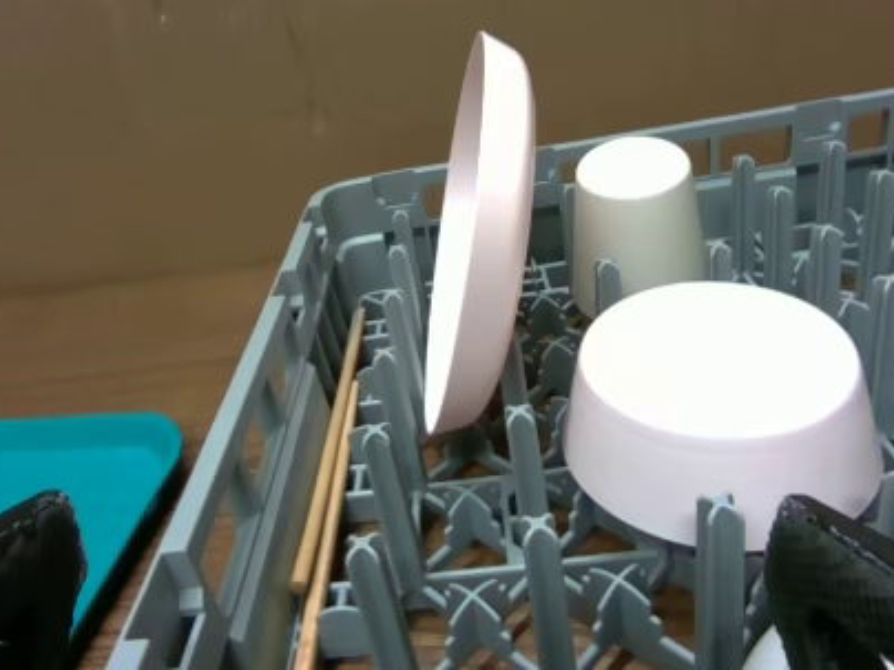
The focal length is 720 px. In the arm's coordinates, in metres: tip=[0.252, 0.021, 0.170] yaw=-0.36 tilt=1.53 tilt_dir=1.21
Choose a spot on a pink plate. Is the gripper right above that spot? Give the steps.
Pink plate: pixel (483, 237)
Going straight down, the gripper lands: below the image
Offset right in the image ~ 0.016 m
Offset up in the image ~ 0.161 m
Image right, in the arm's axes = (cos(yaw), sin(yaw)) = (cos(-0.36), sin(-0.36)) = (0.936, -0.352)
Image up, in the arm's axes = (-sin(yaw), cos(yaw)) = (0.352, 0.936)
Move = offset right * image right + offset up * image up = 0.016 * (0.936, -0.352) + 0.161 * (0.352, 0.936) = (0.072, 0.145) m
Target = tip + move = (0.252, 0.021) + (0.072, 0.145) = (0.324, 0.166) m
Distance to move = sqrt(0.072**2 + 0.145**2) = 0.162 m
Lined up (within 0.02 m)? 0.162 >= 0.02, so no
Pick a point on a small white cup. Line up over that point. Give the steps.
Small white cup: pixel (636, 197)
Going straight down, the gripper lands: below the image
Offset right in the image ~ 0.093 m
Offset up in the image ~ 0.259 m
Image right, in the arm's axes = (cos(yaw), sin(yaw)) = (cos(-0.36), sin(-0.36)) = (0.936, -0.352)
Image up, in the arm's axes = (-sin(yaw), cos(yaw)) = (0.352, 0.936)
Move = offset right * image right + offset up * image up = 0.093 * (0.936, -0.352) + 0.259 * (0.352, 0.936) = (0.178, 0.210) m
Target = tip + move = (0.252, 0.021) + (0.178, 0.210) = (0.430, 0.231) m
Distance to move = sqrt(0.178**2 + 0.210**2) = 0.275 m
Lined up before moving (within 0.02 m)? 0.275 >= 0.02, so no
